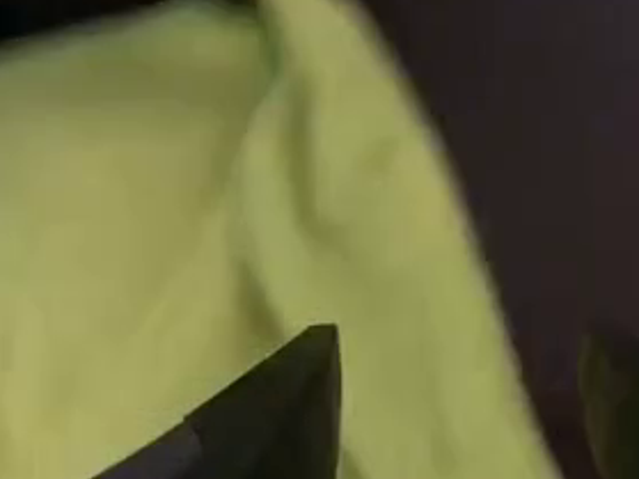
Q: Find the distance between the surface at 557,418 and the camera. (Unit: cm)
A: 17.8
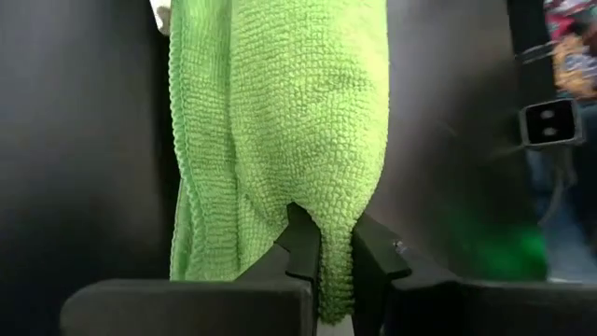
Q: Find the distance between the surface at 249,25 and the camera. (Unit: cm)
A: 10.0
